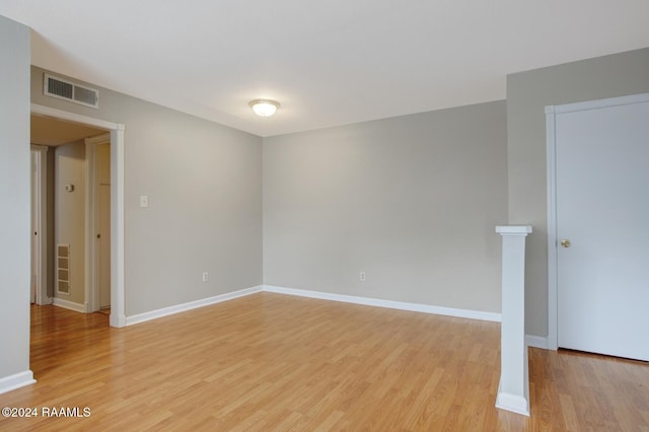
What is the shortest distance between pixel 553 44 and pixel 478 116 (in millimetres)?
1332

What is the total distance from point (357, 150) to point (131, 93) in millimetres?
2848

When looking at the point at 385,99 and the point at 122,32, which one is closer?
the point at 122,32

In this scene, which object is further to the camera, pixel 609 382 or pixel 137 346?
pixel 137 346

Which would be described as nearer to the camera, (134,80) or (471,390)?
(471,390)

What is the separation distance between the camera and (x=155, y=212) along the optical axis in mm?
4086

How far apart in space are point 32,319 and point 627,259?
618 centimetres

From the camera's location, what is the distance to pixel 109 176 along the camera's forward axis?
4613 millimetres

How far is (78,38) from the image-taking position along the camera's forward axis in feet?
8.48

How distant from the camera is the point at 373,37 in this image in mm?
2559

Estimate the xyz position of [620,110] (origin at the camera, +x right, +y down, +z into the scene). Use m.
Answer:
(2.48, -0.89, 2.87)

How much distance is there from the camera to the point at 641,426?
1.93 meters

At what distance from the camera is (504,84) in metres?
3.46

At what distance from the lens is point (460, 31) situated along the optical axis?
2.50 meters

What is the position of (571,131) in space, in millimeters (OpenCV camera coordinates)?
(2198, -754, 3035)

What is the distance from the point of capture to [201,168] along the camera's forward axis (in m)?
4.63

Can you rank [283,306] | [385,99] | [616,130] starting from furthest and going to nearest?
[283,306], [385,99], [616,130]

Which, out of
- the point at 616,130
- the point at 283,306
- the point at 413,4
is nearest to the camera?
the point at 413,4

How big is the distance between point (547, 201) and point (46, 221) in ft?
20.5

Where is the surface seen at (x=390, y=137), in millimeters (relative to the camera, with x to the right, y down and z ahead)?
(891, -1054, 4574)

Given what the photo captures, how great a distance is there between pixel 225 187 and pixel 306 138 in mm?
1445

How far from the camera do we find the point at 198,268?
457 cm

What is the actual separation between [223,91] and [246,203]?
2097 millimetres
